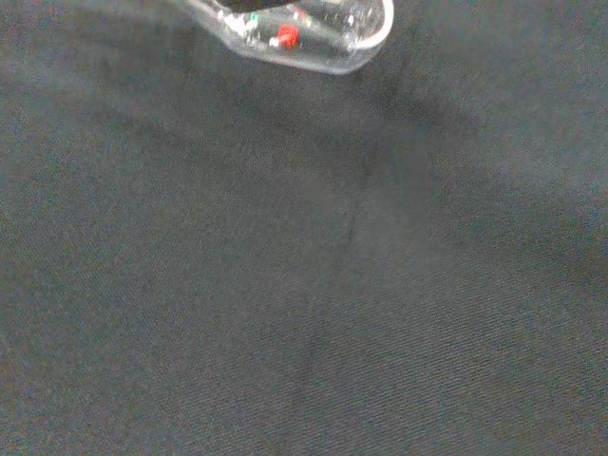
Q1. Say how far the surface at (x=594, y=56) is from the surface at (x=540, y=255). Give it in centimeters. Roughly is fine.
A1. That's roughly 8cm.

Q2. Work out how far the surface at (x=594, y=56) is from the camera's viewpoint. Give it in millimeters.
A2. 211mm.

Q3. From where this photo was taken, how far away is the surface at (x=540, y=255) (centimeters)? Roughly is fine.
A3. It's about 18cm away.

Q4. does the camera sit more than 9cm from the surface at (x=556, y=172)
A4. yes

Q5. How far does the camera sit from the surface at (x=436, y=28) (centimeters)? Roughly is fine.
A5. Its depth is about 21cm.

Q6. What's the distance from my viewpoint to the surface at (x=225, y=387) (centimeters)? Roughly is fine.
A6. That's 16cm.

